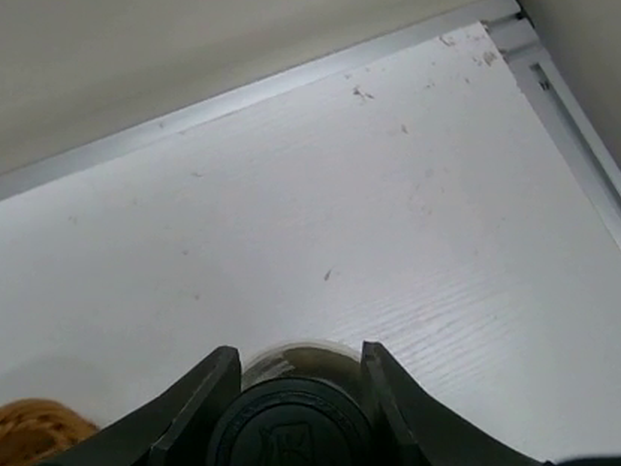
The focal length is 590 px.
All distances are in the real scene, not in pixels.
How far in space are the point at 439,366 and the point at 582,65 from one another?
263 millimetres

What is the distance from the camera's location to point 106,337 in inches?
14.73

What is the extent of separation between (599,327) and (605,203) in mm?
93

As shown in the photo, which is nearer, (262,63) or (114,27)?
(114,27)

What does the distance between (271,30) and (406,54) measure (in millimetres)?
104

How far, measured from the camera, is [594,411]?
35.2 centimetres

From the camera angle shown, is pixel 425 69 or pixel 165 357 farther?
pixel 425 69

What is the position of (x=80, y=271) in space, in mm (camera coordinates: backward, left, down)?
(-391, 153, 26)

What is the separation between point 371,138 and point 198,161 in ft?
0.41

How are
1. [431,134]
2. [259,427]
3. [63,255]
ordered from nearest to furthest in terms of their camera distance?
1. [259,427]
2. [63,255]
3. [431,134]

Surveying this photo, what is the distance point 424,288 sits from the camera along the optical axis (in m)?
0.38

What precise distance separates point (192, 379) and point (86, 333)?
28.9 centimetres

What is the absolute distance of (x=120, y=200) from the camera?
41.0cm

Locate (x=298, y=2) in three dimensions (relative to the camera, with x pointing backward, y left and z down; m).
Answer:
(-0.407, 0.008, -0.154)

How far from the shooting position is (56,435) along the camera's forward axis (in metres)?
0.29

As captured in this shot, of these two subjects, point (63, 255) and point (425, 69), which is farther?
point (425, 69)

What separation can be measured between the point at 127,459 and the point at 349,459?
0.04 metres

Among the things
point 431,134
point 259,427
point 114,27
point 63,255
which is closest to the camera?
point 259,427

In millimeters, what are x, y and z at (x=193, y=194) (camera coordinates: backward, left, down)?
(-411, 80, -26)

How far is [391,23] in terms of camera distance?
46.0cm

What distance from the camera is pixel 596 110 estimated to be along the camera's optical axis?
442mm

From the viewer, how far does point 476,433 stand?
85 mm

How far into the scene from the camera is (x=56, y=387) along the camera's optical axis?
14.29 inches
